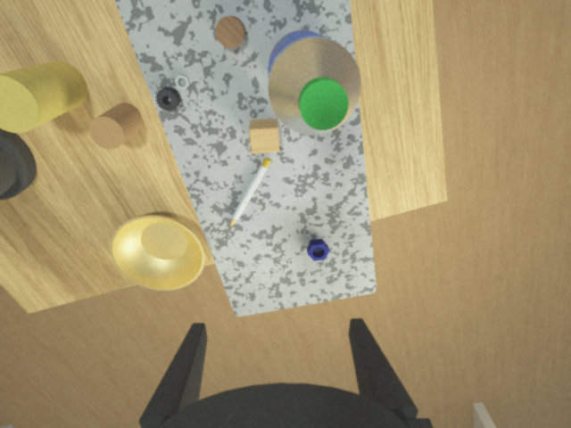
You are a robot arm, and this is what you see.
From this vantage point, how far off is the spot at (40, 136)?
15.2 inches.

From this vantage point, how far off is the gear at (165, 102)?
14.3 inches.

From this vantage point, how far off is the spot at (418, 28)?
13.7 inches.

